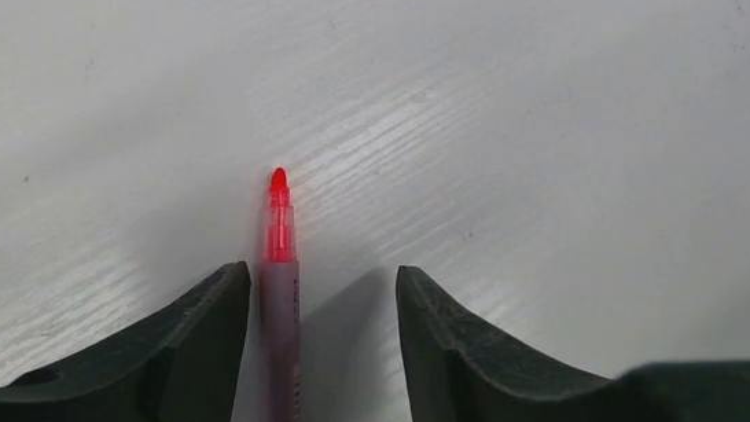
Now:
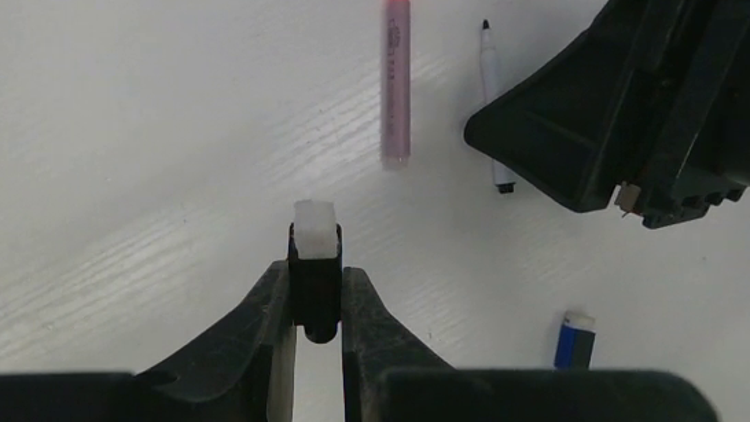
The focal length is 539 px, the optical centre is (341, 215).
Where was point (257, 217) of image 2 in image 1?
out of view
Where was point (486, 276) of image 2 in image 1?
out of view
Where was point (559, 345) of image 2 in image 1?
out of view
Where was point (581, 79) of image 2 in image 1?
out of view
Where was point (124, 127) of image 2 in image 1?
out of view
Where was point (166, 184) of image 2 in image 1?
out of view
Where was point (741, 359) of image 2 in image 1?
out of view
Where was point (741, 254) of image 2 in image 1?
out of view
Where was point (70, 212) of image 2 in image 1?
out of view
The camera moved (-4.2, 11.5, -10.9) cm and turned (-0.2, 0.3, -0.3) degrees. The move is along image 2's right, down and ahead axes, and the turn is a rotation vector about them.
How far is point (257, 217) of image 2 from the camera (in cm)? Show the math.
In image 1: out of view, so can't triangulate
Estimated depth ≈ 24.7 cm
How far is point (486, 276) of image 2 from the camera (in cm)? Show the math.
In image 1: out of view, so can't triangulate
Estimated depth ≈ 27.0 cm
